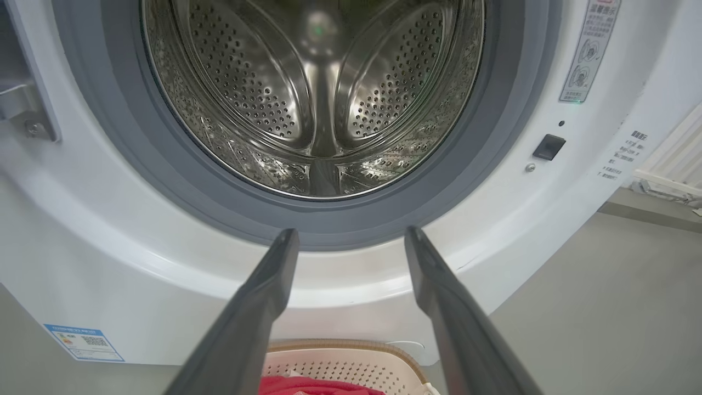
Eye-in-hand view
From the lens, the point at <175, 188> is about ten inches away.
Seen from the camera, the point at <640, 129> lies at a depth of eight inches.
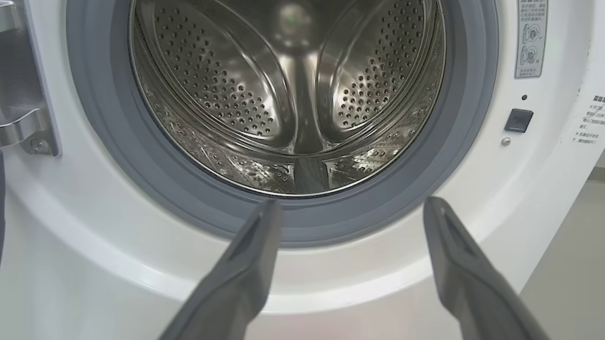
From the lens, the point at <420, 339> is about seventeen inches away.
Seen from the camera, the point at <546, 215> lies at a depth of thirteen inches.
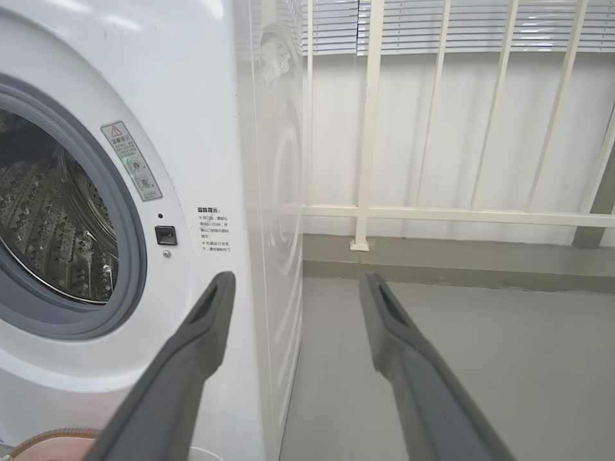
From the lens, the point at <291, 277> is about twenty-four inches away.
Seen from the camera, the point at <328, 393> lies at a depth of twenty-eight inches.
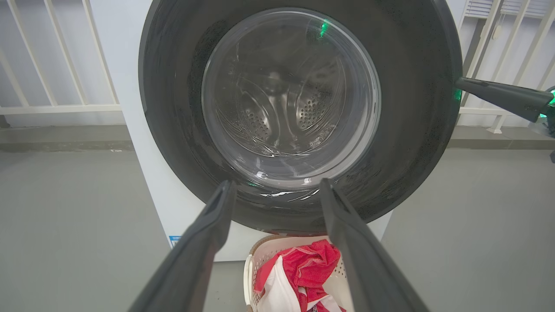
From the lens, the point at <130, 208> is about thirty inches away.
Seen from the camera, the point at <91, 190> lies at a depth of thirty-two inches.
